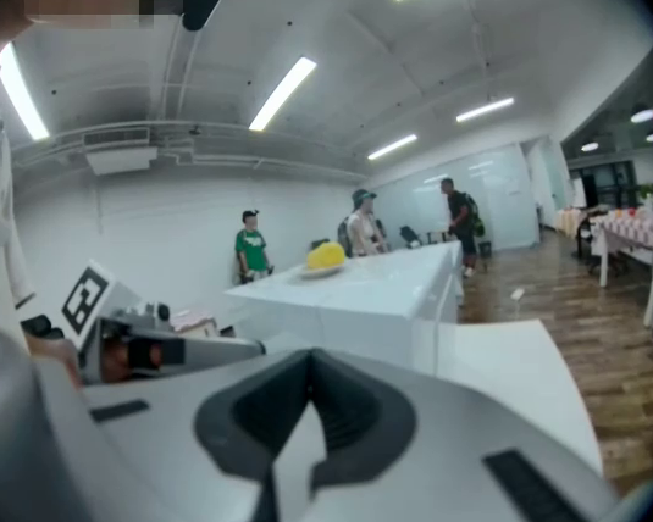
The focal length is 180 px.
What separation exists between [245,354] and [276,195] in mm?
4031

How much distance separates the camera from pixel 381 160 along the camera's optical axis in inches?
204.23

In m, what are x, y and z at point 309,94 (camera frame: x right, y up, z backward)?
(-0.240, 2.980, -2.613)

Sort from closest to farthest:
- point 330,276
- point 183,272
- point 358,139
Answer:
point 330,276 → point 183,272 → point 358,139

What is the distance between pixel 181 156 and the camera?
2206 mm

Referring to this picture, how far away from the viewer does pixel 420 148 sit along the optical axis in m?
4.247

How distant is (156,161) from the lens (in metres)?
2.090

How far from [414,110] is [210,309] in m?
5.823

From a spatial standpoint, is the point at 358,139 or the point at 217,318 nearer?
the point at 217,318

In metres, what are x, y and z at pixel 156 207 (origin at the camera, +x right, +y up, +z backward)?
(-2.612, 0.840, -2.119)

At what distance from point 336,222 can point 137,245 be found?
438.6 centimetres

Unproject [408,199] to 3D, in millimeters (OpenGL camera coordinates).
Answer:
(2324, 1727, -4892)

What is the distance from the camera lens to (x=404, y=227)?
463.5 centimetres

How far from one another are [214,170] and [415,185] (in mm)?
4888

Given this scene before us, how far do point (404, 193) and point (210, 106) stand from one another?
16.421 feet

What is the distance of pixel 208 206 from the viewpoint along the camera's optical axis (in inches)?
107.00

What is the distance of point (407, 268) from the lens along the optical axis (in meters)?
0.258

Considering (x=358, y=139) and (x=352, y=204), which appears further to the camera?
(x=352, y=204)

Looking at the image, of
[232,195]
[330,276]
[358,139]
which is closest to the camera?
[330,276]

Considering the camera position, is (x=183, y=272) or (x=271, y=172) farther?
(x=271, y=172)

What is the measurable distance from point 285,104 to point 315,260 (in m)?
3.773

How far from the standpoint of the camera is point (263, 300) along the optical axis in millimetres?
282

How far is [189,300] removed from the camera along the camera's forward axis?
2.396 m
